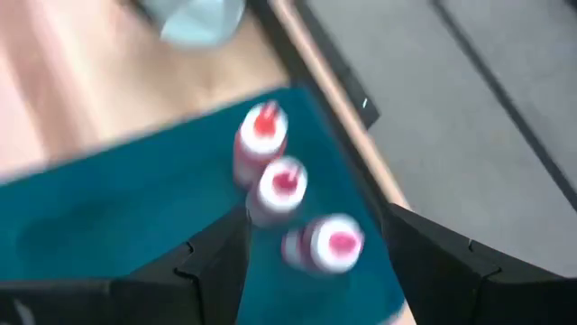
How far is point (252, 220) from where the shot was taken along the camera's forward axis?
24.5 cm

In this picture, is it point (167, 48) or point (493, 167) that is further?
point (493, 167)

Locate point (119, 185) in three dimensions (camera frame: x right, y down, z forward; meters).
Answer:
(-0.141, 0.018, 0.240)

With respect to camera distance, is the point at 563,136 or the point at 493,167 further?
the point at 563,136

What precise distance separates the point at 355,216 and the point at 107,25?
28.9cm

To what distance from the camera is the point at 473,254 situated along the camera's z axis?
66mm

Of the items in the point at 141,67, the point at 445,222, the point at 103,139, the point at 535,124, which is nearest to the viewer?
the point at 103,139

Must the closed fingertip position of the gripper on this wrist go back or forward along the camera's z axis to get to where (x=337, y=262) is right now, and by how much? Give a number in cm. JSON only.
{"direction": "forward", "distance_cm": 5.6}

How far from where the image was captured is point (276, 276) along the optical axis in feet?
0.82

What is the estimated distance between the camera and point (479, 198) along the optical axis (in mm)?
1279

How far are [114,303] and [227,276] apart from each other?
43mm

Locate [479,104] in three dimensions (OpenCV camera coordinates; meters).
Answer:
(0.941, -0.295, 1.428)

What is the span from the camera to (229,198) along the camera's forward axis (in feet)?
0.84

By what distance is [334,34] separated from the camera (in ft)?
4.50

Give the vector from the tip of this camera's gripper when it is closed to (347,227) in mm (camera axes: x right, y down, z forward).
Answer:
(23, 18, 59)

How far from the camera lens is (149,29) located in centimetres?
28.4

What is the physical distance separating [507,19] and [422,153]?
1071 mm

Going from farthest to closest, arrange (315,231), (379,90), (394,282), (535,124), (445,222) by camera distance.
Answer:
1. (535,124)
2. (379,90)
3. (445,222)
4. (394,282)
5. (315,231)

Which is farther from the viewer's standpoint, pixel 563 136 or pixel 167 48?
pixel 563 136

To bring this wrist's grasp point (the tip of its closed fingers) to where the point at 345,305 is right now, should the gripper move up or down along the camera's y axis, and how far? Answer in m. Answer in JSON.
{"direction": "down", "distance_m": 0.096}

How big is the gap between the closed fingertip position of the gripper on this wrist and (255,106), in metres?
0.14

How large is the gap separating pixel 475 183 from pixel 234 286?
1.48 metres

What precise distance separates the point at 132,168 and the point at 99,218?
49 mm

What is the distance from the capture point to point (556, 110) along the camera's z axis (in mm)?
1515

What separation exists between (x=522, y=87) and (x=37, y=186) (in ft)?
6.46

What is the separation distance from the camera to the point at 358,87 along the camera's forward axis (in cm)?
73.5

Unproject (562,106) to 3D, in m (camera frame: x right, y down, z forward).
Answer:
(1.453, -0.307, 1.532)
